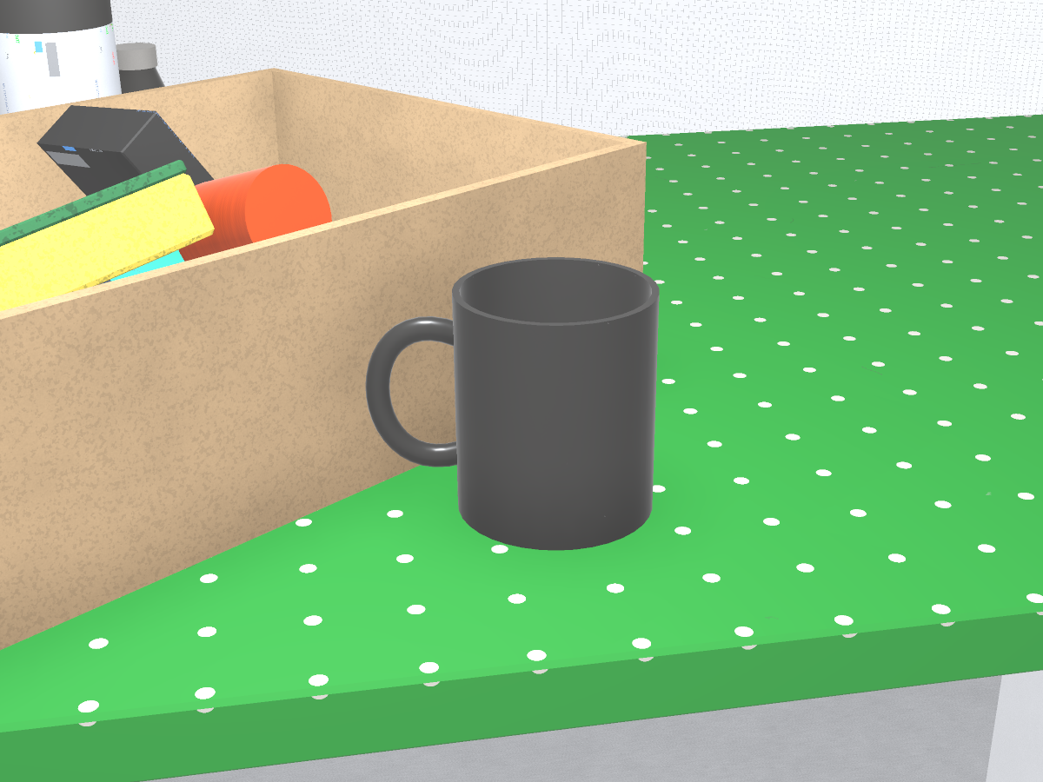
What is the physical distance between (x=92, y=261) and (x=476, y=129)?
247 mm

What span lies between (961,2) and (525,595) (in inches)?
133.50

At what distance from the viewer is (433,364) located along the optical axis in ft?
2.03

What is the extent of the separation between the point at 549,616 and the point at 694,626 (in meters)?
0.05

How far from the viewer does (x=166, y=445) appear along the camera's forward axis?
527 mm

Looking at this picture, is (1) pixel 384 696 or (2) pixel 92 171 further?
(2) pixel 92 171

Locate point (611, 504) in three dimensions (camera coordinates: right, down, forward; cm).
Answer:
(3.6, 4.5, 55.9)

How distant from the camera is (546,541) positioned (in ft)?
1.83

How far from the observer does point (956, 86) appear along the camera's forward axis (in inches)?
142.90

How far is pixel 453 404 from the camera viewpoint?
637 millimetres

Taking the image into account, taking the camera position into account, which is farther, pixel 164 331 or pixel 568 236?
pixel 568 236

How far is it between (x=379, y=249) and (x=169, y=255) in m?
0.19

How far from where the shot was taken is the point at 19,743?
1.511 ft

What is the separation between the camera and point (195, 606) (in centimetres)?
52.3

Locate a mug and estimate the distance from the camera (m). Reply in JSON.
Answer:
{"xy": [541, 400], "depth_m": 0.534}

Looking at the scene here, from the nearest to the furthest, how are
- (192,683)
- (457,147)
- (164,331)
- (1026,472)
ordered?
(192,683) < (164,331) < (1026,472) < (457,147)

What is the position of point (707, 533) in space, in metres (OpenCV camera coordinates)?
(0.076, 0.058, 0.572)

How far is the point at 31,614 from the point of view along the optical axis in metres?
0.50
